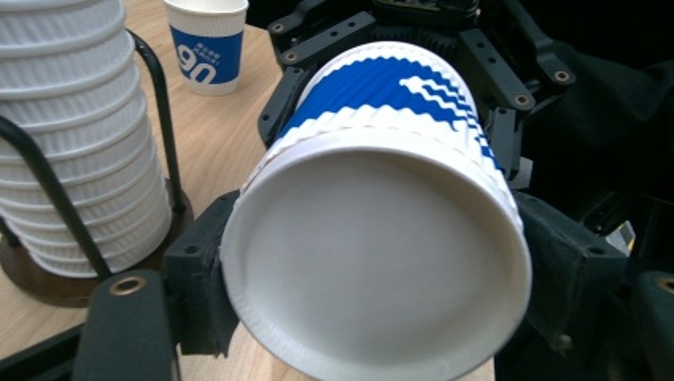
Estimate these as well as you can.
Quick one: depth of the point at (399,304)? 7.3 centimetres
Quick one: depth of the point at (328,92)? 7.8 centimetres
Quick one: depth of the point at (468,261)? 6.8 centimetres
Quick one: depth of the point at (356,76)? 8.0 centimetres
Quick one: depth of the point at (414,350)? 7.6 centimetres
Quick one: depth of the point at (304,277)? 7.2 centimetres
